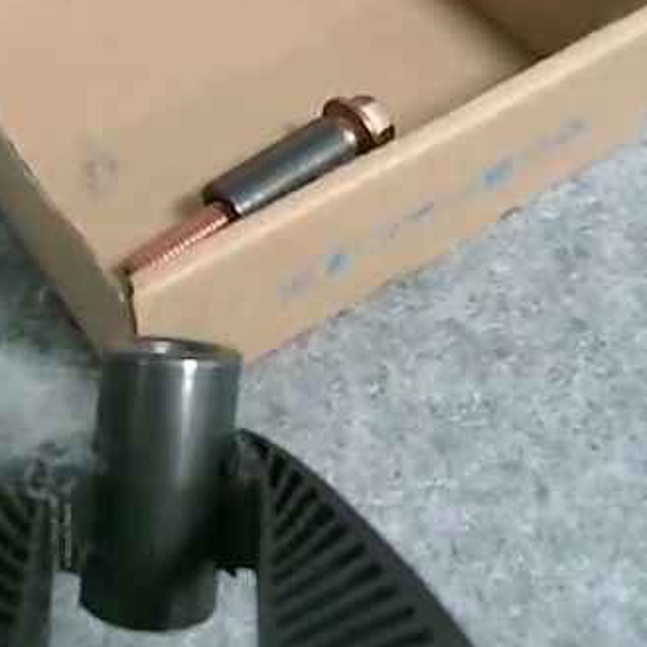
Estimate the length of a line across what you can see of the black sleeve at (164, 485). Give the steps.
Real size ≈ 2.0 cm
Endpoints: (90, 475), (229, 495)
Size in the image = √((229 - 90)² + (495 - 475)²) = 140 px
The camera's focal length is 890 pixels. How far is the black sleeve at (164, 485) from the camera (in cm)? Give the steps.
Distance from the camera = focal length · real size / size in the image = 890 · 2.0 / 140 = 12.7 cm
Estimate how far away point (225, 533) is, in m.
0.125
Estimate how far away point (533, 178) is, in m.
0.213
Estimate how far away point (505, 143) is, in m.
0.188
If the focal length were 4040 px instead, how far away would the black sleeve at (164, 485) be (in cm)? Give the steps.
Distance from the camera = focal length · real size / size in the image = 4040 · 2.0 / 140 = 57.7 cm
